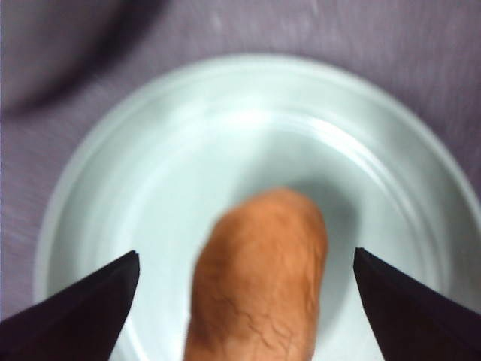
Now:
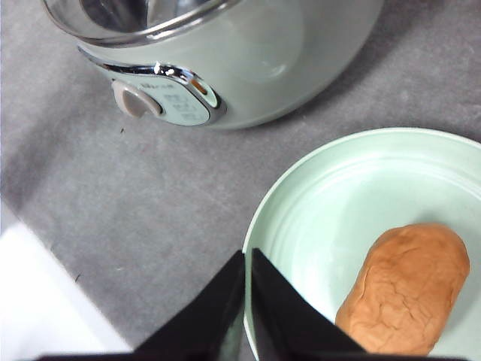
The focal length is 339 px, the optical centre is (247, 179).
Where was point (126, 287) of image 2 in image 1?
out of view
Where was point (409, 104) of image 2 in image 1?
[225, 30]
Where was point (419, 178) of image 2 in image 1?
[255, 128]
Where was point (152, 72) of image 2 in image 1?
out of view
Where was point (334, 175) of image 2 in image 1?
[148, 151]
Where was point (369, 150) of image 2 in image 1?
[182, 104]
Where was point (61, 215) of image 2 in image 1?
out of view
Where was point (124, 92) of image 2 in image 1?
out of view
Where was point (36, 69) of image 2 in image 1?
out of view
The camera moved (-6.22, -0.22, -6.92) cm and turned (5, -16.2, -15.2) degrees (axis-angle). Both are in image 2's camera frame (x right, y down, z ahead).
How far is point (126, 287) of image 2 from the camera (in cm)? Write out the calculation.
Same point in image 1: out of view, so can't triangulate
Depth ≈ 31.3 cm
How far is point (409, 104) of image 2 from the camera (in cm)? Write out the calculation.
Same point in image 1: (225, 30)
Lens distortion: small
With the camera's turn undone = (225, 30) rotated by (-5, 16.2, 15.2) degrees = (357, 71)
Shift in x = 357 − 409 = -52 px
Pixels from centre = 357 − 247 = 110 px
Depth = (focal length × move right − pixels from centre × move ahead) ÷ shift = (339 × (-6.22) − 110 × (-6.92)) ÷ (-52) = (-2108.58 − (-761.2)) ÷ (-52) = -1347.38 ÷ (-52) = 25.9 cm
